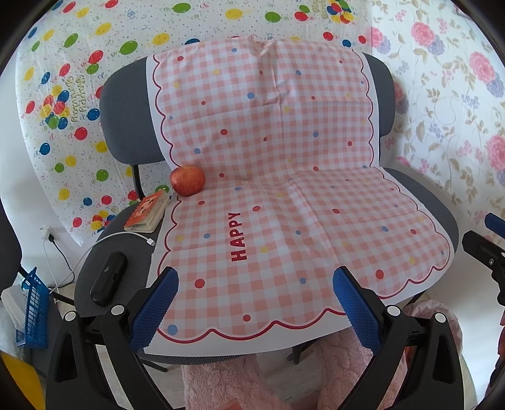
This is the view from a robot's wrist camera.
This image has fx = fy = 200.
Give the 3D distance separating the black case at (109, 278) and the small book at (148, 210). ~163mm
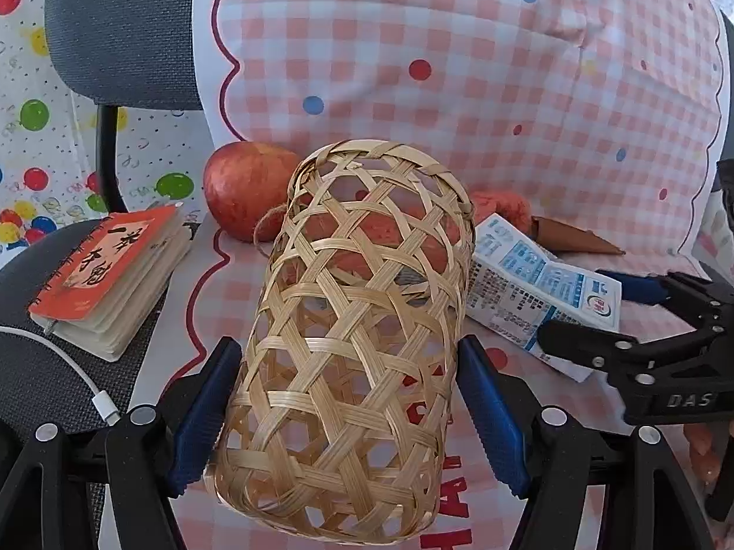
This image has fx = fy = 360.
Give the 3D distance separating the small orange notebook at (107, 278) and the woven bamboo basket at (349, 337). ~157mm
